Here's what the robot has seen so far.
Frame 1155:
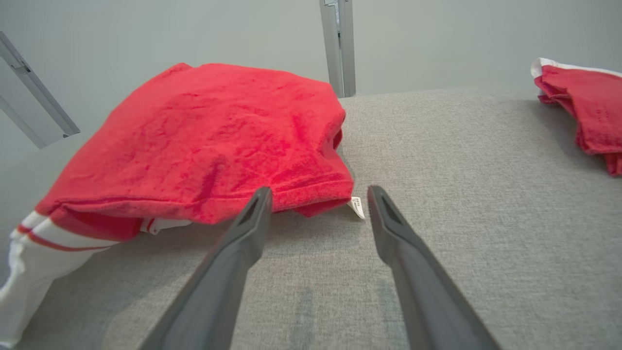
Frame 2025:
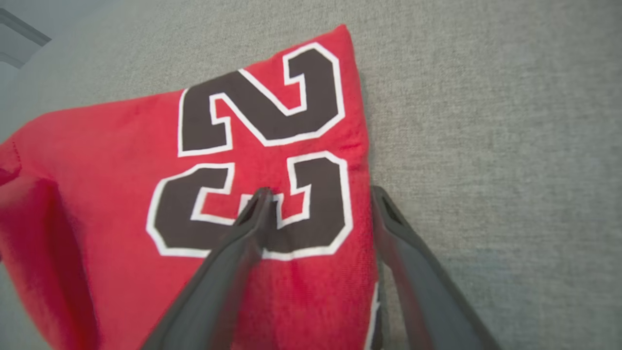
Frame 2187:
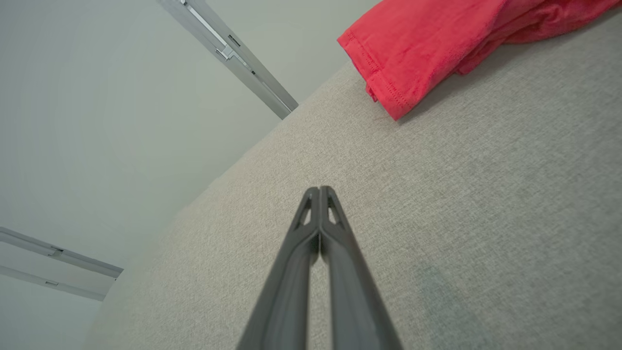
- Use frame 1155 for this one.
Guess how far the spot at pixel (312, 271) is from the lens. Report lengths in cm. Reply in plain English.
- I'd say 15.8 centimeters.
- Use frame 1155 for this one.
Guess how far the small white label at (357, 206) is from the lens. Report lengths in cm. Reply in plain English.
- 18.8 centimeters.
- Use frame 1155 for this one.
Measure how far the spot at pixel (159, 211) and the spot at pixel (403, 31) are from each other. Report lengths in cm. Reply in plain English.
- They're about 66.3 centimeters apart.
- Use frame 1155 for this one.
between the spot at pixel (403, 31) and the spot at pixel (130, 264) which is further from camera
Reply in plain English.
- It's the spot at pixel (403, 31).
